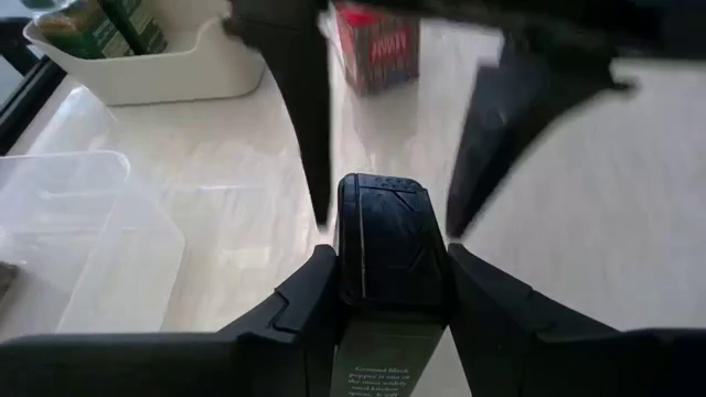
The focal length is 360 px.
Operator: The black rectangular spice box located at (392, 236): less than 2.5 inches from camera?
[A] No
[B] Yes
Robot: A
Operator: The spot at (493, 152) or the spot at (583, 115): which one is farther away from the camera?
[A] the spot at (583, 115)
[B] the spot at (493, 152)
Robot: A
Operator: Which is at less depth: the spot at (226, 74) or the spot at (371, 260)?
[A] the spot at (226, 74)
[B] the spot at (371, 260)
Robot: B
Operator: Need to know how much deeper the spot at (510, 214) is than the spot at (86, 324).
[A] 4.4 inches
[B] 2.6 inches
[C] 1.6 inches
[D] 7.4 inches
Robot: B
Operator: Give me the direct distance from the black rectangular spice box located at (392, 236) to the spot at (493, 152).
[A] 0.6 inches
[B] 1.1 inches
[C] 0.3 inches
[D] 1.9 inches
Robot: D
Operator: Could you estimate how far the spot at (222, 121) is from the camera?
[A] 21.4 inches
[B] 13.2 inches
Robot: B
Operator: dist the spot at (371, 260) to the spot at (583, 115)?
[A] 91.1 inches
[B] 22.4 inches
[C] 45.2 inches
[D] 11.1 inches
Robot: D
